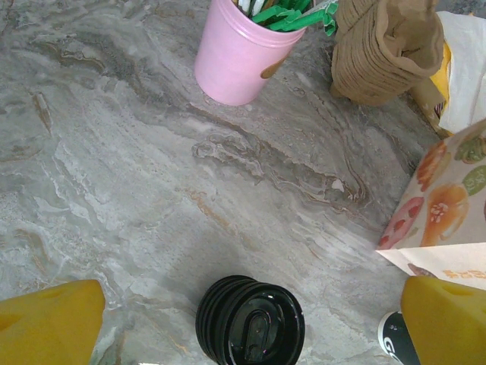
(1) For the printed paper bag at (434, 236), what's the left/right correction for the gripper? A rough figure will do. Don't use digits.
Solution: right twenty-two centimetres
